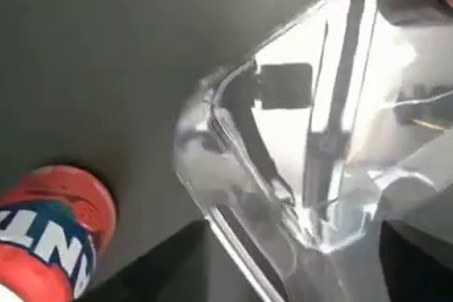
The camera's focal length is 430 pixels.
**Question:** Compute the depth of the red soda can near (12,265) in camera coordinates. Measure in millimetres.
**Answer:** 168mm

**Question:** Is the red soda can near (12,265) leftwards compared to the claw? Write 1 for yes and 0 for no.
**Answer:** 1

**Question:** What vertical offset, in the gripper frame, lies between the red soda can near (12,265) and the gripper's approach axis? Measure in millimetres.
**Answer:** Down: 43mm

